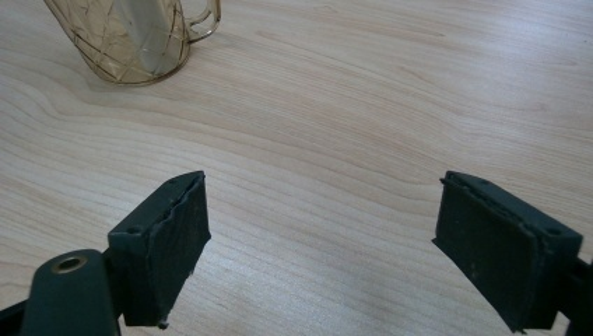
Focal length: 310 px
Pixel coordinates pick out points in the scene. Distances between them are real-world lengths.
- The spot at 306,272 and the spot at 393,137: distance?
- 0.097m.
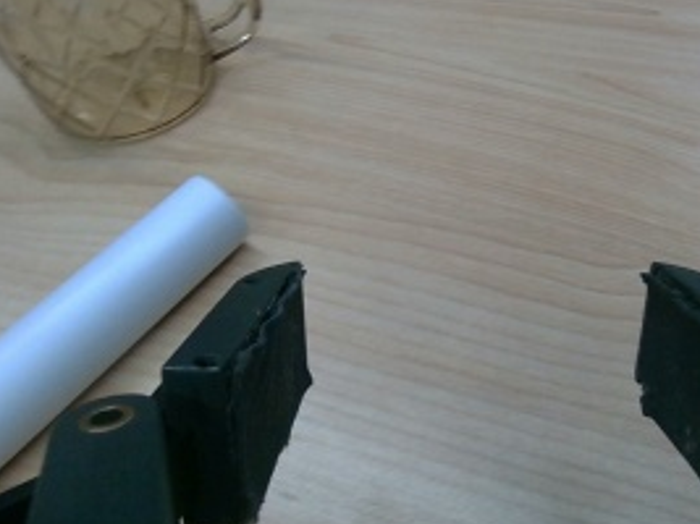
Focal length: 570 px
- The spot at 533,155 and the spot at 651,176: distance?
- 0.042m.
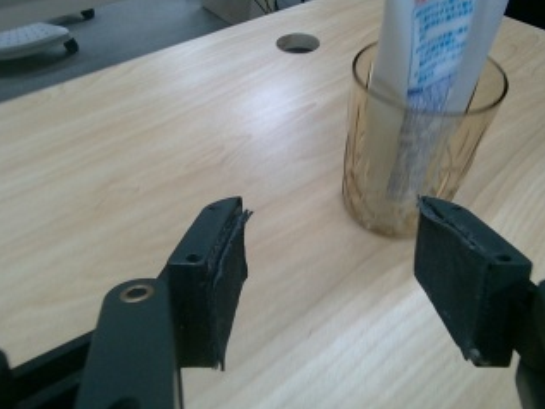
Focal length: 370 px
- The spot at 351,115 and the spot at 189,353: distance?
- 0.164m.
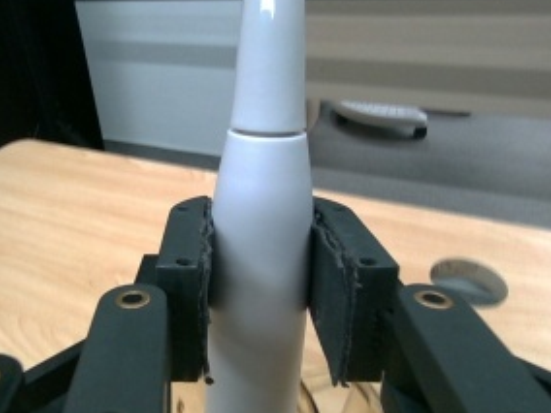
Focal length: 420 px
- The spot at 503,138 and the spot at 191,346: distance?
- 1.870m.
